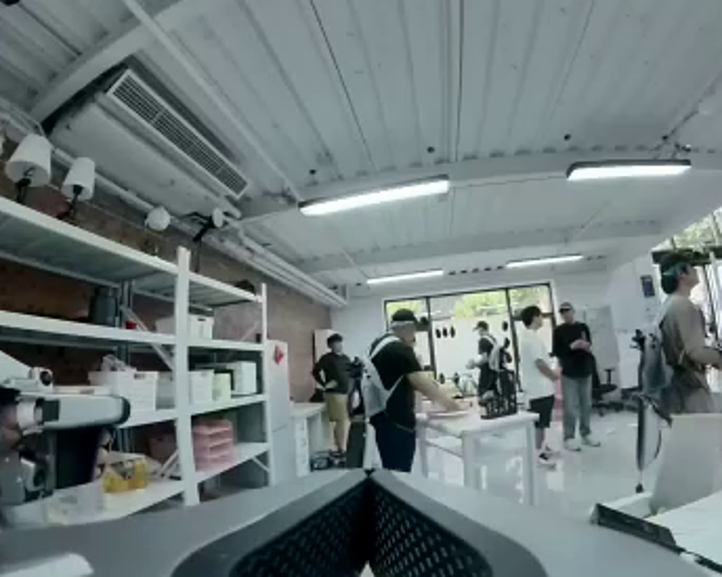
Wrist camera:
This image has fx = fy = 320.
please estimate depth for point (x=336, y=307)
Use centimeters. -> Somewhere near 588.4 cm.
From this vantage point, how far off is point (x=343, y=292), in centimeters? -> 582.4 cm or so.
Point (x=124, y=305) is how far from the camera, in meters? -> Depth: 1.959 m.
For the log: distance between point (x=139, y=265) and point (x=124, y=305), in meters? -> About 0.559 m apart.
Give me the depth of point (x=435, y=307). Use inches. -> Looks like 219.7 in.
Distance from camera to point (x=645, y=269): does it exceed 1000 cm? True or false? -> False
